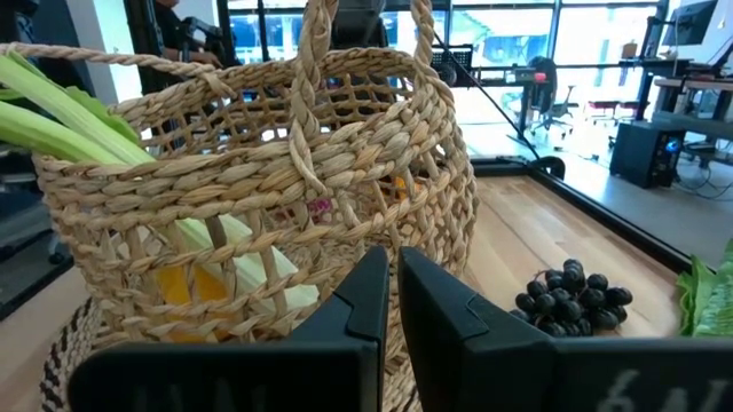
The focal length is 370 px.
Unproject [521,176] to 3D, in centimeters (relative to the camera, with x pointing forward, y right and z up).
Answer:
(74.3, 31.0, 6.1)

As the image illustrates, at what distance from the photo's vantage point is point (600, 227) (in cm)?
51.3

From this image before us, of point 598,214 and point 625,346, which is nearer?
point 625,346

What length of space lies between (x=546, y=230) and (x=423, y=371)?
1.609 ft

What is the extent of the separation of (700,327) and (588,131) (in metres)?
4.019

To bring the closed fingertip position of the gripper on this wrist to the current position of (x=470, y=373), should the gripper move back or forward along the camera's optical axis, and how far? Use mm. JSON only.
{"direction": "back", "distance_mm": 53}

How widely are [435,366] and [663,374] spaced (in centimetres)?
4.1

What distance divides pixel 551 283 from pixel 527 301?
41 millimetres

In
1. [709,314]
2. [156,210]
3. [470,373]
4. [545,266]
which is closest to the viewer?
[470,373]

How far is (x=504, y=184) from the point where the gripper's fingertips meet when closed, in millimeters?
641

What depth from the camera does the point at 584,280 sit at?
1.138ft

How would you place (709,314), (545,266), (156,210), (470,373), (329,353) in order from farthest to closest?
(545,266)
(709,314)
(156,210)
(470,373)
(329,353)

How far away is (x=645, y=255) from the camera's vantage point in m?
0.440

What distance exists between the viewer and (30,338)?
1.114 feet

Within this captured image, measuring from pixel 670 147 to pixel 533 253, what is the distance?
11.710ft

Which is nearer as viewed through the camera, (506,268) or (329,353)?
(329,353)

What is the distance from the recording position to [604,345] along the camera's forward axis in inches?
1.41

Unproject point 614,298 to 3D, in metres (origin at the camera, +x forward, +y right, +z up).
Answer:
(0.323, 0.217, -0.079)

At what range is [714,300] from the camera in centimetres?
33.2

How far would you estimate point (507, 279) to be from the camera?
1.313 feet

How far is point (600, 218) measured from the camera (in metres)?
0.538

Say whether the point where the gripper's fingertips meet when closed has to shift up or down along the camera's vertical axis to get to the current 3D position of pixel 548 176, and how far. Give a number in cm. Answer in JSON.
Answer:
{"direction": "up", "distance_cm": 7.6}

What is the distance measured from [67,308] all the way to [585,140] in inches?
167.88

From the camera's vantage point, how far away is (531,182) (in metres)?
0.698

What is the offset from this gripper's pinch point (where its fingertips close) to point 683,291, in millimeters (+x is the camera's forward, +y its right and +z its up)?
(259, 306, -65)

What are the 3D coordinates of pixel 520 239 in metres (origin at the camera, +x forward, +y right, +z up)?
(0.488, 0.202, -0.042)

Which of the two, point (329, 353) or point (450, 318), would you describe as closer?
point (329, 353)
